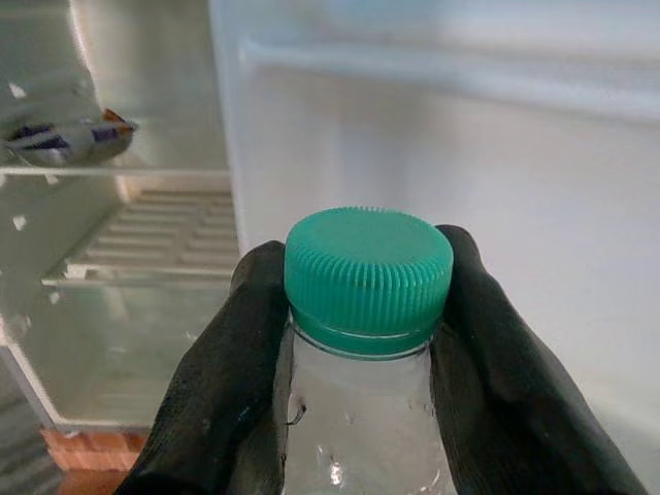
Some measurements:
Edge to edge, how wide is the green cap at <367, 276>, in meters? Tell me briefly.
The real-world width of the green cap at <367, 276> is close to 0.029 m.
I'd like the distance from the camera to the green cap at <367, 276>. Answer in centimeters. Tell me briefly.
The green cap at <367, 276> has a depth from the camera of 6.5 cm.
